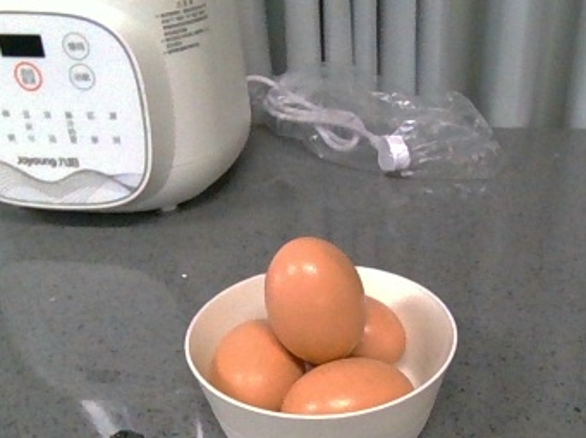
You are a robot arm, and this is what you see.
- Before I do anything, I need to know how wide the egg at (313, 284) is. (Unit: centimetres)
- 4.1 centimetres, roughly.
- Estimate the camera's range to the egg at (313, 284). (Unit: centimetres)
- It's roughly 28.1 centimetres from the lens.
